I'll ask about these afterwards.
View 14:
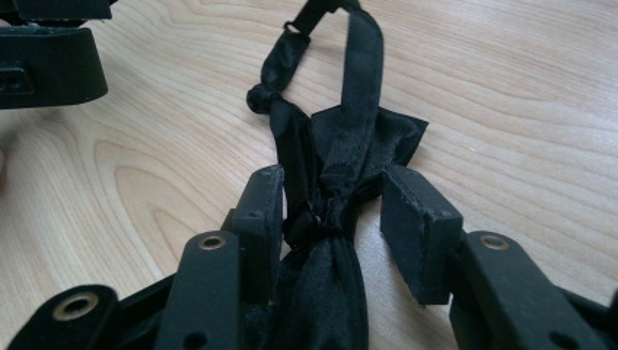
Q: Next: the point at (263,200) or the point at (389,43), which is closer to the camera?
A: The point at (263,200).
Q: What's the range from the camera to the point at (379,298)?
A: Roughly 0.096 m.
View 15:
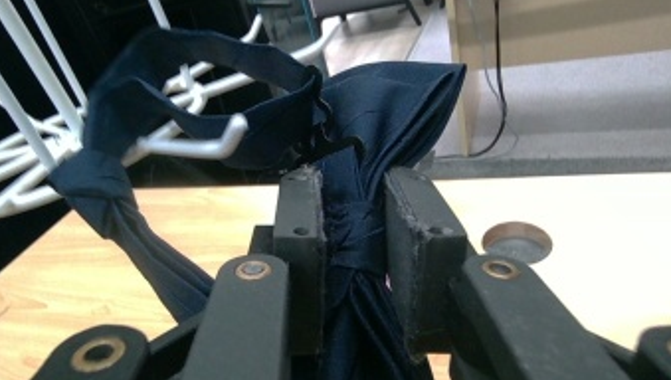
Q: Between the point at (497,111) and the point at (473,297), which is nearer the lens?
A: The point at (473,297).
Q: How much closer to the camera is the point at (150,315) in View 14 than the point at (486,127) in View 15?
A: 1.639 m.
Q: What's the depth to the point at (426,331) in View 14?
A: Roughly 0.089 m.
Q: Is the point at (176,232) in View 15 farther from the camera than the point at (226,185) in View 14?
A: Yes.
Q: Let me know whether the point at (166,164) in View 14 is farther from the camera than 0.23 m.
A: No.
